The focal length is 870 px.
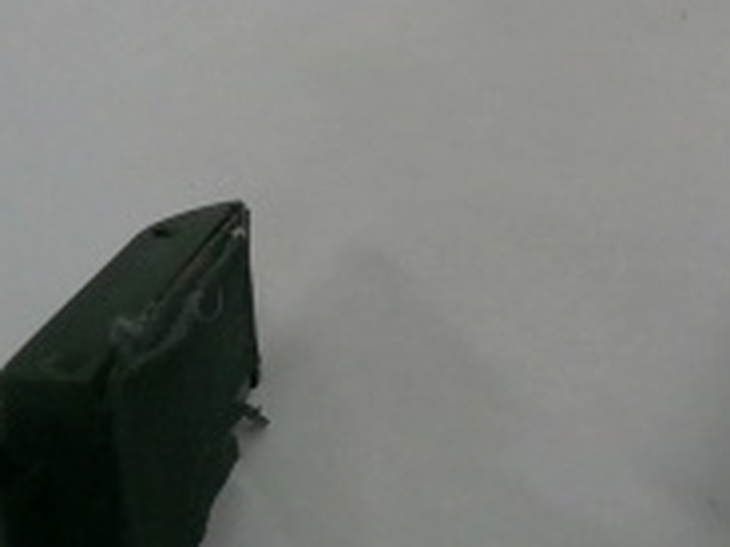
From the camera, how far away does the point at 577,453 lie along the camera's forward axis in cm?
10.3

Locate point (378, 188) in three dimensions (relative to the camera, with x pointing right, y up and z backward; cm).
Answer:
(0.2, 1.2, -12.2)

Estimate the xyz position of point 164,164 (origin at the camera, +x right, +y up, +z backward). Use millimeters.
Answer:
(-28, 16, -128)

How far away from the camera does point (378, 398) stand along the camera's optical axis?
0.359 ft

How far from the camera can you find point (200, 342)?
0.265 ft

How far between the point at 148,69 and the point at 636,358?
0.278ft

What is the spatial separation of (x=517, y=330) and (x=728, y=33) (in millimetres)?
59

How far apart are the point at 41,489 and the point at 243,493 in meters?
0.041

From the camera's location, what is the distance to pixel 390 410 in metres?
0.109

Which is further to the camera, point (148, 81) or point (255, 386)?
point (148, 81)

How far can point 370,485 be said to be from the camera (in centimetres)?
10.5

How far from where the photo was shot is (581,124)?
0.400 ft

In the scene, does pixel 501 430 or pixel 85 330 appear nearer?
pixel 85 330

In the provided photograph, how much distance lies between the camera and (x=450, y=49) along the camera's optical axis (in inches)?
5.13

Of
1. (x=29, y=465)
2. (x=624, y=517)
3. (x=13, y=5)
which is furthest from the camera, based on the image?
(x=13, y=5)

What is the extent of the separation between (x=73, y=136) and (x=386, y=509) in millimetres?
72

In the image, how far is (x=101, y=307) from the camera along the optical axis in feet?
0.243

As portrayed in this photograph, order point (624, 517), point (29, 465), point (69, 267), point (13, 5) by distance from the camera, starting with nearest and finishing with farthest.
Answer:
point (29, 465) < point (624, 517) < point (69, 267) < point (13, 5)

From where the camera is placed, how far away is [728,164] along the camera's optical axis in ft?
0.381

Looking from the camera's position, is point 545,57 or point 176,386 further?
point 545,57

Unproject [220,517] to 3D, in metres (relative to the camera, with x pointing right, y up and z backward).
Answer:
(-0.016, -0.028, -0.106)

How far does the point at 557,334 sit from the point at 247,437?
4.0 cm
